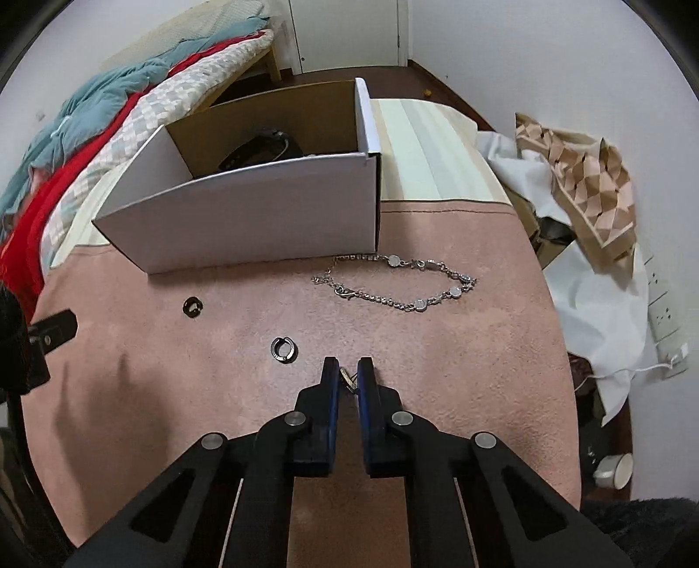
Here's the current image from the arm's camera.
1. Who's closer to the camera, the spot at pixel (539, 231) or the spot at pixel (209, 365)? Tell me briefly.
Going with the spot at pixel (209, 365).
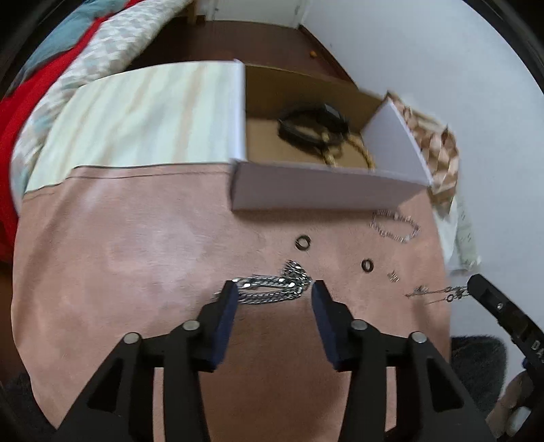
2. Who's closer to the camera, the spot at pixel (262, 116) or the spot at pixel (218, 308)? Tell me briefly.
Going with the spot at pixel (218, 308).
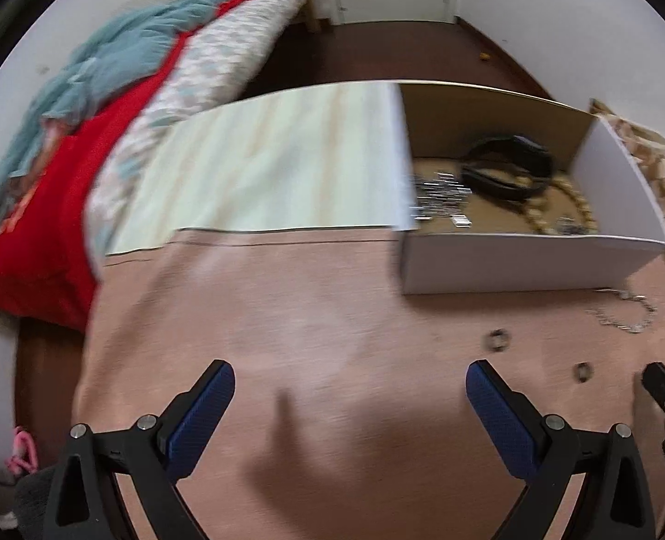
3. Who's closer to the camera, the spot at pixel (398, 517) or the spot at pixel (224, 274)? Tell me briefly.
Going with the spot at pixel (398, 517).
